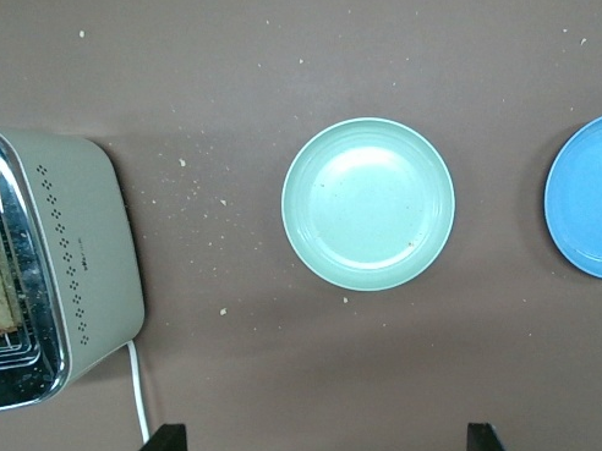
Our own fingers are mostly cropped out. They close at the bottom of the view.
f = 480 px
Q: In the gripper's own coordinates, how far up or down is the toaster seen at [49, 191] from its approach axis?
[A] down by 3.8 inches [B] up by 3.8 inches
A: B
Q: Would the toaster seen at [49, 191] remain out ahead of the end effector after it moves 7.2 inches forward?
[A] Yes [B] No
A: A
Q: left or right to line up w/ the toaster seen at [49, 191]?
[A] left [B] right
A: A
